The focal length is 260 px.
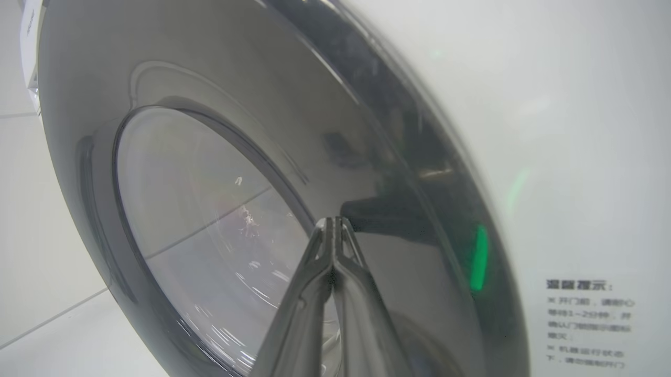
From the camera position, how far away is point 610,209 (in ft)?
0.256

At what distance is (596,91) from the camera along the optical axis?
0.071 meters

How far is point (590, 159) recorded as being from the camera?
3.01 inches

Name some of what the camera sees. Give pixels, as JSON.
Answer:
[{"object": "glass bowl", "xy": [209, 220]}]

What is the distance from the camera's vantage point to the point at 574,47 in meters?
0.070

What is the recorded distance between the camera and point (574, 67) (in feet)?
0.234

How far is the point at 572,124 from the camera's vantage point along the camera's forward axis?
0.248 feet
